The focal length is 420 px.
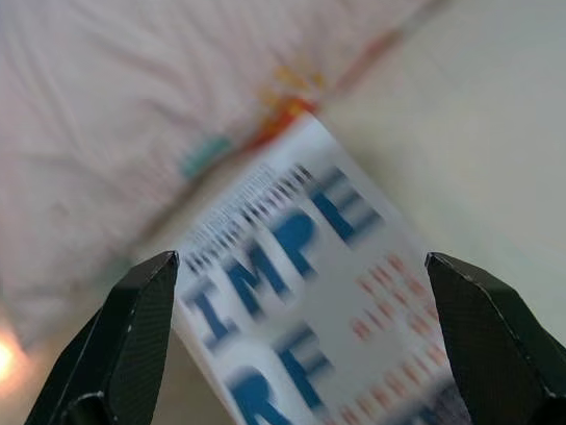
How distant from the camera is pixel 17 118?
0.211 metres

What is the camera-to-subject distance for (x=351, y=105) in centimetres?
26.2

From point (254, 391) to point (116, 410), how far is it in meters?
0.155

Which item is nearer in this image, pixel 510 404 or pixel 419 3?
pixel 510 404

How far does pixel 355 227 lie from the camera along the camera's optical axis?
229 millimetres

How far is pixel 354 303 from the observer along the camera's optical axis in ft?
0.700

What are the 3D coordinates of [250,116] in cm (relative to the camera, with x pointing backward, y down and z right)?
(-27.1, -6.2, -2.1)

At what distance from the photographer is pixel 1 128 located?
211mm

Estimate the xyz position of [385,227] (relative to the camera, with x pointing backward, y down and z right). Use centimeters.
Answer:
(-22.5, 0.8, 5.4)

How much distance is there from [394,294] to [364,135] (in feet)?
0.315

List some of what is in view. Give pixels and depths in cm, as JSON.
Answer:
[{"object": "book", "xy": [322, 310], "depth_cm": 21.6}]

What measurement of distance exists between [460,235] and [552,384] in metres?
0.154

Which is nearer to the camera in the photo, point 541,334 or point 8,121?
point 541,334

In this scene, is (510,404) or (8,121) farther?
(8,121)

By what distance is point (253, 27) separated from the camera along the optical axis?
0.231 meters

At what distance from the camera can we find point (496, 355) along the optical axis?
7.9cm

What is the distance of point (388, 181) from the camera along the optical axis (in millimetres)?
236

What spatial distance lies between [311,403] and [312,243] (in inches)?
3.18
